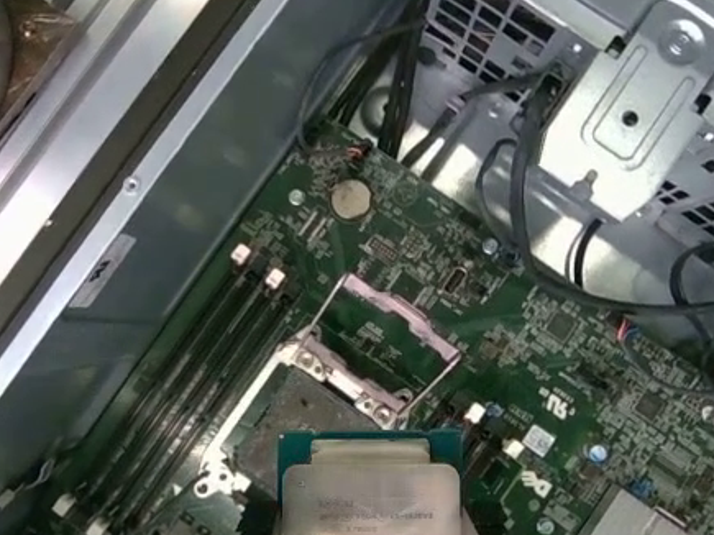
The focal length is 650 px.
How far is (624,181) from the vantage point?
252mm

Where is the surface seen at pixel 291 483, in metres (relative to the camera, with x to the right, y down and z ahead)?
(-0.016, 0.052, 0.154)

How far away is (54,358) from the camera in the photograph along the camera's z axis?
0.23m

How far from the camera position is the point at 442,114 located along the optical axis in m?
0.35

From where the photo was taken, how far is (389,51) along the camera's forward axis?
0.35 metres

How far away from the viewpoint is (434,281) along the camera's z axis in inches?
12.97

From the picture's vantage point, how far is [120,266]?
22.8 cm

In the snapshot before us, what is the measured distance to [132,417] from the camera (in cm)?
31.9

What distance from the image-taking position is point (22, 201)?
355 millimetres

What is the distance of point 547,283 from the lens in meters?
0.32

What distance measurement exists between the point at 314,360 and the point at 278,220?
73 millimetres

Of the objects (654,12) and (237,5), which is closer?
(237,5)

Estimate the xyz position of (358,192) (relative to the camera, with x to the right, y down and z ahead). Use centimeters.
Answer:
(0.1, -3.7, 32.6)

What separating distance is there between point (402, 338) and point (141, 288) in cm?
13.0

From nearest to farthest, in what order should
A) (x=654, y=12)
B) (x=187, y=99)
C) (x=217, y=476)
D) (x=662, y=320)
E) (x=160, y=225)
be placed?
(x=187, y=99) < (x=160, y=225) < (x=654, y=12) < (x=217, y=476) < (x=662, y=320)

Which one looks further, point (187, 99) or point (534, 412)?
point (534, 412)

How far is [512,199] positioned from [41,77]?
263mm

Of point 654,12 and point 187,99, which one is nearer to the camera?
point 187,99

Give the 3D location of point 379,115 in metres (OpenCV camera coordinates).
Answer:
(0.012, -0.081, 0.351)

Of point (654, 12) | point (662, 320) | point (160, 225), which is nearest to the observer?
point (160, 225)

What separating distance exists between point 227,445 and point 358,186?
0.14 metres

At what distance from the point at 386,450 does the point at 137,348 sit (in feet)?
0.63

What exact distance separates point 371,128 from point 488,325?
0.396ft
